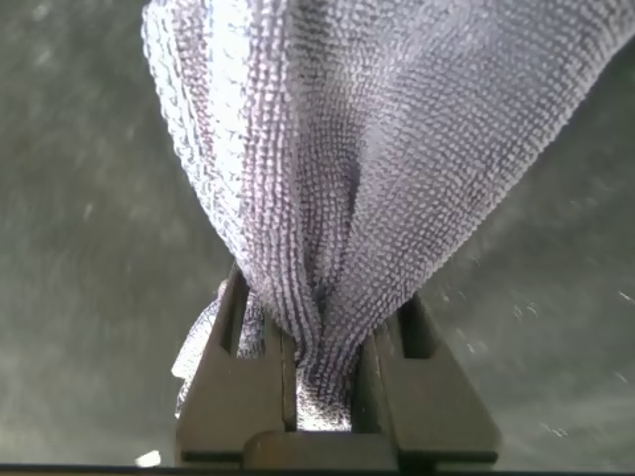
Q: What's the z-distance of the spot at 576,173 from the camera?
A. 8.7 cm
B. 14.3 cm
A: B.
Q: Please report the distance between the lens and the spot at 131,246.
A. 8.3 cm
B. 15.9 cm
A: B.
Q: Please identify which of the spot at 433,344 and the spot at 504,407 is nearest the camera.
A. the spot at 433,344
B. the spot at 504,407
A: A.
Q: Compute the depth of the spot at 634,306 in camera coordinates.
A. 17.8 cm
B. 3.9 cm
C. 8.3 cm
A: A.
